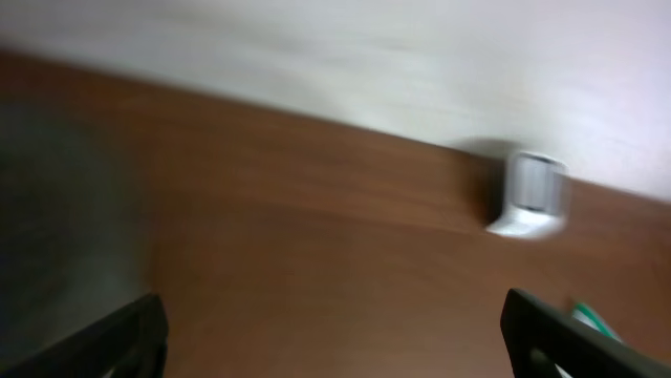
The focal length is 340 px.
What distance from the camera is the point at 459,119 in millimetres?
520

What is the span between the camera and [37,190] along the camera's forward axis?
0.391 m

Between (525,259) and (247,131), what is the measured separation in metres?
0.494

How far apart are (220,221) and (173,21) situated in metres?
0.244

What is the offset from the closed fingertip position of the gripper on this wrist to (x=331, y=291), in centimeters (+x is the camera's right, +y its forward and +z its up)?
(-0.5, 35.6, -10.0)

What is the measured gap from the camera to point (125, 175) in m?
0.426

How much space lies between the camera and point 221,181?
461mm

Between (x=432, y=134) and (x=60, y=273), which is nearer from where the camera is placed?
(x=60, y=273)

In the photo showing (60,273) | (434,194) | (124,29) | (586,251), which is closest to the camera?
(60,273)

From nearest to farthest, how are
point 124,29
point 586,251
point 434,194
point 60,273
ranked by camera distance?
point 60,273 < point 124,29 < point 434,194 < point 586,251

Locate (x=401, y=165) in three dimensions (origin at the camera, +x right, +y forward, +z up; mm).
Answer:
(105, 558, 41)

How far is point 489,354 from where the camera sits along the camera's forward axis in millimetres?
486

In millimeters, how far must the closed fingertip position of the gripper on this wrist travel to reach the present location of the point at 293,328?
358

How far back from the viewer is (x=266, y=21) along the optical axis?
38.1 cm

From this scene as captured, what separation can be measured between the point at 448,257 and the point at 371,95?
0.888ft

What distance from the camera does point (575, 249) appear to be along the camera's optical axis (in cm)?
60.6

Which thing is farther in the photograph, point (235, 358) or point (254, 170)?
point (254, 170)

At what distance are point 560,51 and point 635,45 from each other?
2.87 inches

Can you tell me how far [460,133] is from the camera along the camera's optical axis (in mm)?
556

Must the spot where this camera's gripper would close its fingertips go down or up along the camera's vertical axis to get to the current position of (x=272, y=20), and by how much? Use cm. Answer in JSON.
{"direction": "up", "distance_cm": 22.3}

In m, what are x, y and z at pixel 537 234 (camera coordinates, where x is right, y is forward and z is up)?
(0.352, 0.592, -0.078)

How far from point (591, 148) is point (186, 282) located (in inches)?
25.76

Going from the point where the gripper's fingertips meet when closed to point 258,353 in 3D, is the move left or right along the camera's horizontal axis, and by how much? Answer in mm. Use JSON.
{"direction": "left", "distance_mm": 91}

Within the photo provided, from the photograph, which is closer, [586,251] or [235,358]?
[235,358]

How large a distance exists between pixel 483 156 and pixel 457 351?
0.335 meters

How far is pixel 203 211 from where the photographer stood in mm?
439

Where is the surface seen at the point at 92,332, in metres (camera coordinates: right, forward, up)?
(-0.050, 0.069, -0.029)
